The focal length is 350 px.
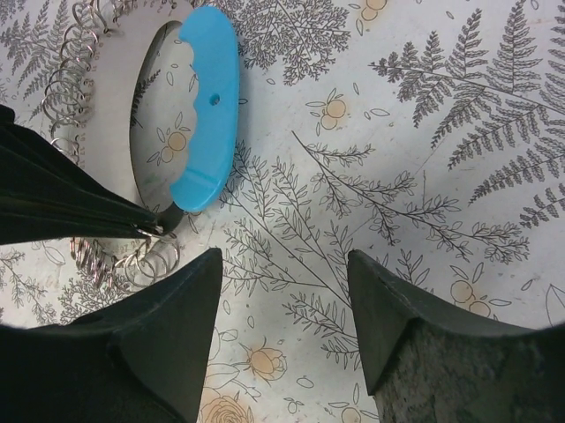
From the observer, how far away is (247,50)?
0.637ft

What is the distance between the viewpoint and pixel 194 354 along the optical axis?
10.8 centimetres

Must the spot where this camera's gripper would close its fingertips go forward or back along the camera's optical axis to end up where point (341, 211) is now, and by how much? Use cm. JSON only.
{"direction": "forward", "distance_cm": 2.0}

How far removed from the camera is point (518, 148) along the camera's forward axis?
149 mm

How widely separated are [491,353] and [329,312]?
123 millimetres

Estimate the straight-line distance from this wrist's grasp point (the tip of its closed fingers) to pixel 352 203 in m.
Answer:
0.045

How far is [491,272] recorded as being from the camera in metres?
0.147

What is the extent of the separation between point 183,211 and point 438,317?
14.8 cm

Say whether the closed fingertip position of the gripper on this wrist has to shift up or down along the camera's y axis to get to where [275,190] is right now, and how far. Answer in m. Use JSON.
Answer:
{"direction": "up", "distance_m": 0.031}

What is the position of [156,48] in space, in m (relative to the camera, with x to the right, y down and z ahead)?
(-0.081, -0.105, 0.214)

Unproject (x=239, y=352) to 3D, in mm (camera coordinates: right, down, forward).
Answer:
(-24, 71, 177)

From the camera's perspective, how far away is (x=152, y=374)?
75 mm

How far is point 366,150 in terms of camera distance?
0.168 m

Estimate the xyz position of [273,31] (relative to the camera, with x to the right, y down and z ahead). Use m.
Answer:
(-0.007, -0.103, 0.191)

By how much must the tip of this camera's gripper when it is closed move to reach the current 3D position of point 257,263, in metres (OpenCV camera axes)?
(-0.014, 0.006, 0.030)

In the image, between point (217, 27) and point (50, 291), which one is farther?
point (50, 291)

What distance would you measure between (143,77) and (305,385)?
20.1 centimetres

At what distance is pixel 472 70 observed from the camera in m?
0.157

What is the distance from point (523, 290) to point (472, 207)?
0.040m

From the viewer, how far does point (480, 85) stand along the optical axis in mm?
156

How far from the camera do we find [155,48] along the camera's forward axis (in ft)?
0.703

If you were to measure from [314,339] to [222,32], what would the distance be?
166mm

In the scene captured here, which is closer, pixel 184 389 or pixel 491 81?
pixel 184 389

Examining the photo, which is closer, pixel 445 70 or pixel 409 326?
pixel 409 326

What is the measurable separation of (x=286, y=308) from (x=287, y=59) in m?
0.132

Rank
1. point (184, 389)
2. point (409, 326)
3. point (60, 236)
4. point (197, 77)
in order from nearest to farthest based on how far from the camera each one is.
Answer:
point (409, 326) → point (184, 389) → point (60, 236) → point (197, 77)

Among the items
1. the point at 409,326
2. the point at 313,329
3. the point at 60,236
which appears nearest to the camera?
the point at 409,326
